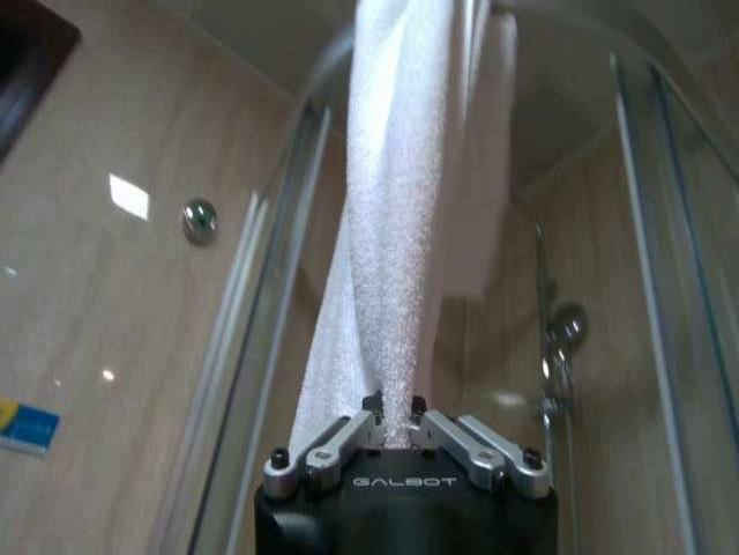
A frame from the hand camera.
What is the true 3D distance from the point at column 603, row 269 to the point at column 84, row 370? Reply in plain English.
A string stretched from the point at column 603, row 269 to the point at column 84, row 370 would measure 1324 millimetres.
How far are the point at column 218, row 515 and the point at column 663, row 285 from each other? Reply in plain English.
The vector from the point at column 218, row 515 to the point at column 663, row 285 has a length of 654 millimetres.
Is the camera closer to the point at column 678, row 400 than to the point at column 84, row 370? Yes or no?
yes
How far apart are the point at column 101, row 412 and the point at column 89, row 135 in real space, point to point? Reply in plain English.
As the crow flies, the point at column 101, row 412 to the point at column 89, row 135 is 533 millimetres.
what depth is the point at column 663, row 285 at
Reply in plain English.
The range from the camera to the point at column 663, row 285 is 514 millimetres.
